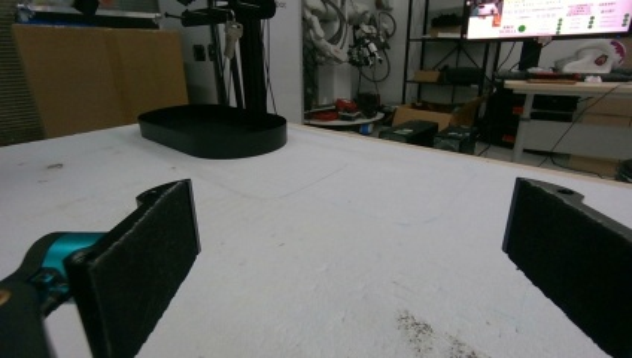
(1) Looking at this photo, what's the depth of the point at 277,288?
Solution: About 19.2 cm.
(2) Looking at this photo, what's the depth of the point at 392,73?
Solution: About 284.2 cm.
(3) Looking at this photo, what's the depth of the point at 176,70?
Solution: About 130.8 cm.
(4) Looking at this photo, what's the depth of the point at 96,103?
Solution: About 109.8 cm.
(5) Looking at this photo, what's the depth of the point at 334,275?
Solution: About 20.3 cm.
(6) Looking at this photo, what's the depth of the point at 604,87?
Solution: About 104.9 cm.
